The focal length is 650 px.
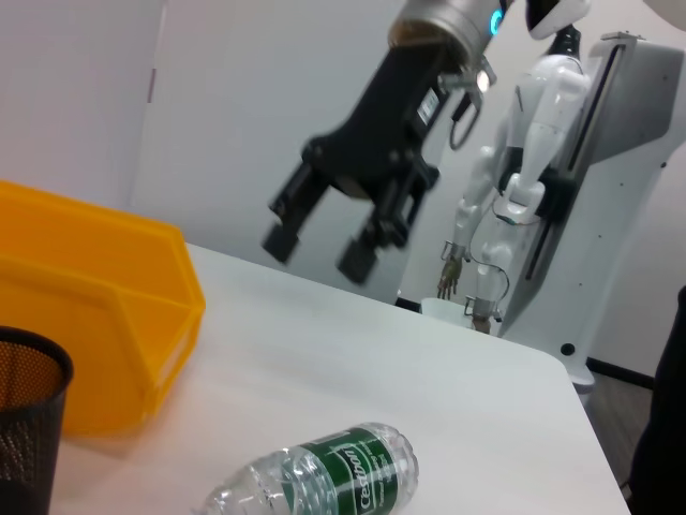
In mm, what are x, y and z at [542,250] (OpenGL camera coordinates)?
(615, 29, -1948)

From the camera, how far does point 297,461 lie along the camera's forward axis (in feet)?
1.25

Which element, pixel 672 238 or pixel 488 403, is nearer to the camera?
pixel 488 403

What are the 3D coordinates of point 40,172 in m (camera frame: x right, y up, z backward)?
(-0.283, 0.085, -0.632)

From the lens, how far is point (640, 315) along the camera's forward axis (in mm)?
2709

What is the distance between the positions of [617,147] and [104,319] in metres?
1.75

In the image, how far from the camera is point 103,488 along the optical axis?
400mm

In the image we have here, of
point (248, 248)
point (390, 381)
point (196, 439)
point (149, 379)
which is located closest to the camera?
point (149, 379)

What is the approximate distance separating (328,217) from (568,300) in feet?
4.25

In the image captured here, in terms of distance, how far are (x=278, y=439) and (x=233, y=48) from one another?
1.664 ft

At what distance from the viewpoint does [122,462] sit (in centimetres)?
42.6

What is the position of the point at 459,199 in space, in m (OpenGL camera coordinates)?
(0.479, 0.238, -2.538)

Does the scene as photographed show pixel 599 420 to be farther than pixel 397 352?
Yes

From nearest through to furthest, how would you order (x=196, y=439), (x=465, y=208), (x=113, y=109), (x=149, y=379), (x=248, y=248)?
(x=149, y=379), (x=196, y=439), (x=113, y=109), (x=248, y=248), (x=465, y=208)

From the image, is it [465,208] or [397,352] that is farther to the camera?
[465,208]

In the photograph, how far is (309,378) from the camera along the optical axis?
23.43 inches

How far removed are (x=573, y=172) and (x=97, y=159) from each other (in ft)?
4.88

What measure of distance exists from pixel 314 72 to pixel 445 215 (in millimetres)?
1810

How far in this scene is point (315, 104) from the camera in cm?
82.7

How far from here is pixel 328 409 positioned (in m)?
0.56

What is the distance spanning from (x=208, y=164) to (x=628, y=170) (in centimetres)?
140.3

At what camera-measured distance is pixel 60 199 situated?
0.50 meters

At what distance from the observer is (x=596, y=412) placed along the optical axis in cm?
247.0
